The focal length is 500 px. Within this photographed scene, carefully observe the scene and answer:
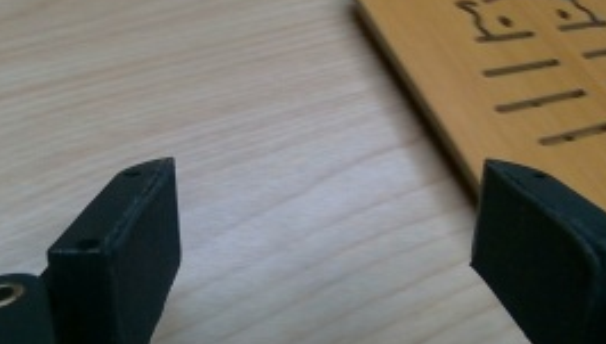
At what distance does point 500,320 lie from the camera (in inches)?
5.34

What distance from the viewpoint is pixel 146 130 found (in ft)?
0.461

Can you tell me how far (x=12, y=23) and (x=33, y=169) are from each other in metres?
0.055

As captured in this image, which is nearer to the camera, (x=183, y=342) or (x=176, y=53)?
(x=183, y=342)

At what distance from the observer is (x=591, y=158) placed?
0.538 feet

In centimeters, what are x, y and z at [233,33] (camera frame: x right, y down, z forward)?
(-2.4, -4.8, 17.1)

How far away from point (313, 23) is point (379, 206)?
77 millimetres

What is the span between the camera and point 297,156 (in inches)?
5.86

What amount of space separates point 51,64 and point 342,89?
92 millimetres

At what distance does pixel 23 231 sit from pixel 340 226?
81 millimetres

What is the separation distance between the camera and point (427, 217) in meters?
0.148

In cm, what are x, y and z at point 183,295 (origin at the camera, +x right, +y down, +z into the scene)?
(-2.9, 3.0, 11.8)

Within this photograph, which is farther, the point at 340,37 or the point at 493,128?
the point at 340,37

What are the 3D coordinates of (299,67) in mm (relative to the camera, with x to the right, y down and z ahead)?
(-1, -36, 169)

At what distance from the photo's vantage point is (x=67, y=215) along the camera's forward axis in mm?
121

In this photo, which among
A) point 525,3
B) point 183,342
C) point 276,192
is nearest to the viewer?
point 183,342

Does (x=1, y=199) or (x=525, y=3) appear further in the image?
(x=525, y=3)

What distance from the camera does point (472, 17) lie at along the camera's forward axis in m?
0.193

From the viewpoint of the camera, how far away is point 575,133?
6.65 inches

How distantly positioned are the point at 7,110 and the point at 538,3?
20.2cm

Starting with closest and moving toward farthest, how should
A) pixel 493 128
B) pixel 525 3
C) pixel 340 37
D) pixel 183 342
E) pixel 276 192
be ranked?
pixel 183 342
pixel 276 192
pixel 493 128
pixel 340 37
pixel 525 3

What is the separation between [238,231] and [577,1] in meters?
0.183

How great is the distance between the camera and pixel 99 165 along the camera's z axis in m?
0.131
